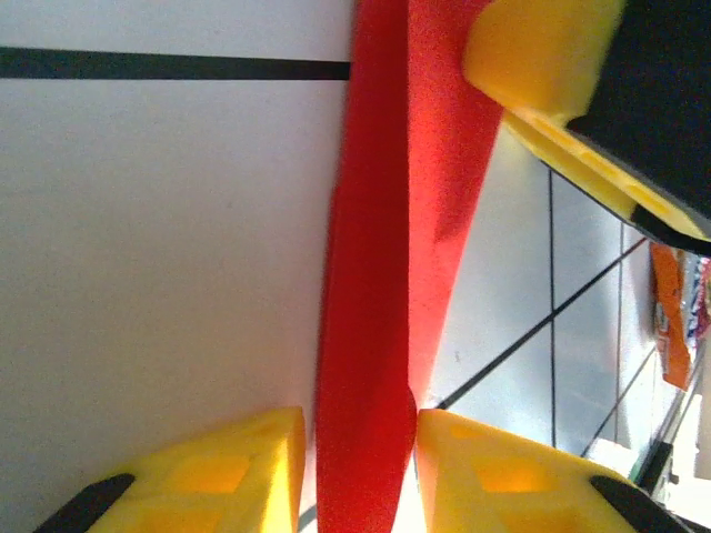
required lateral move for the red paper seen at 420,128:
Right
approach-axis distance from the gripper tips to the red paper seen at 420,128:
4 cm
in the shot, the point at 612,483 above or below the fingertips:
Below
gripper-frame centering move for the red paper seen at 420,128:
Right: 1 cm / up: 6 cm
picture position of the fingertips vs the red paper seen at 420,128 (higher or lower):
Lower
